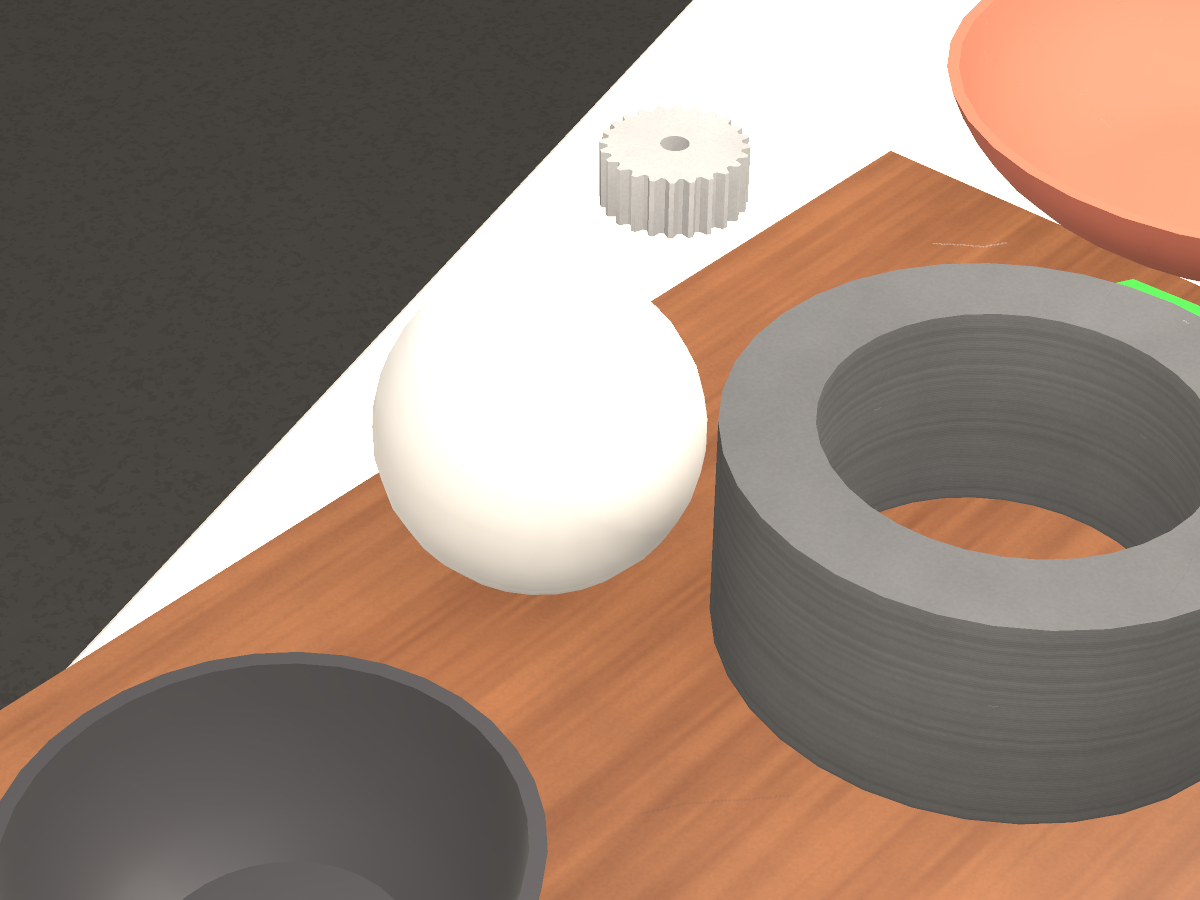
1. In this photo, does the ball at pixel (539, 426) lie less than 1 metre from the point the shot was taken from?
yep
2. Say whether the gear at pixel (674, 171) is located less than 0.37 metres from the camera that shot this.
nope
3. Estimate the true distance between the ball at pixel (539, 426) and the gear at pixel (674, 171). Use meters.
0.161
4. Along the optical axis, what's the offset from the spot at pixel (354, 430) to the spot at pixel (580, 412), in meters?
-0.087
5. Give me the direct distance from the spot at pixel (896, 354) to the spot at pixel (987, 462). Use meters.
0.039
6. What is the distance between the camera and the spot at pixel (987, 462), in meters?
0.494
